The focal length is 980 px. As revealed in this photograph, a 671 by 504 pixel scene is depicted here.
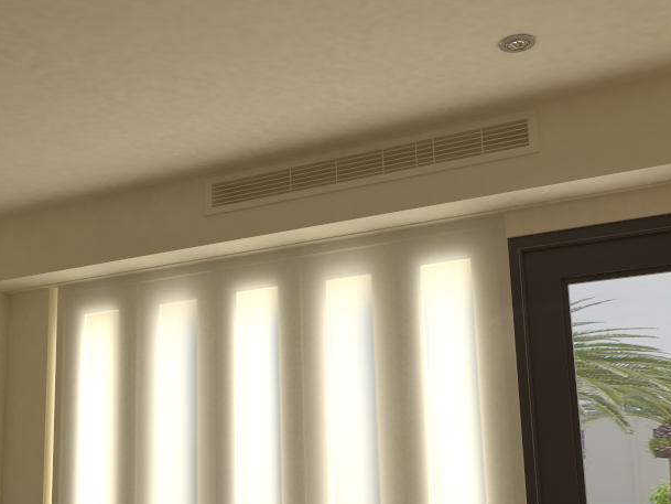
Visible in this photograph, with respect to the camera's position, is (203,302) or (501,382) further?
(203,302)

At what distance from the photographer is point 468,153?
4693 millimetres

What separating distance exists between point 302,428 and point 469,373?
0.95 metres

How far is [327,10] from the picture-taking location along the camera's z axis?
3.66m

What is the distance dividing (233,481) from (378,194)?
1.74 metres

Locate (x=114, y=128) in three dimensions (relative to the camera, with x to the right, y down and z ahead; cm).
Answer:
(-107, -59, 468)

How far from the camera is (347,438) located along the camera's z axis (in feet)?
16.3

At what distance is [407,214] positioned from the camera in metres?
4.85

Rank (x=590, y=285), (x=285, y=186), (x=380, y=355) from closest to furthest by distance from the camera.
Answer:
(x=590, y=285), (x=380, y=355), (x=285, y=186)

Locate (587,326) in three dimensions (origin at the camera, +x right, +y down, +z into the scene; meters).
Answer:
(1.18, 0.35, 4.63)

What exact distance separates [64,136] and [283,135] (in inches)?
42.3

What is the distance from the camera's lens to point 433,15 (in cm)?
374

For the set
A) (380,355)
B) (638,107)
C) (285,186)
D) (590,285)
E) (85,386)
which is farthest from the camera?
(85,386)

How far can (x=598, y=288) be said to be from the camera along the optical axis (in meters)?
4.65

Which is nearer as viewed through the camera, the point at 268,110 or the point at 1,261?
the point at 268,110

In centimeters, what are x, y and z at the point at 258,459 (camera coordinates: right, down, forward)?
(-41, 111, 518)

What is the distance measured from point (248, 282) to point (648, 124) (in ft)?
7.42

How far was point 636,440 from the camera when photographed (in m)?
4.42

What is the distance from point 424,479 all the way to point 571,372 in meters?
0.87

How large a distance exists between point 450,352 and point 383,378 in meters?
0.37

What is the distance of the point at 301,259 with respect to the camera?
209 inches

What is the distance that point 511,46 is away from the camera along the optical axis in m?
4.02

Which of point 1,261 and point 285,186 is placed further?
point 1,261
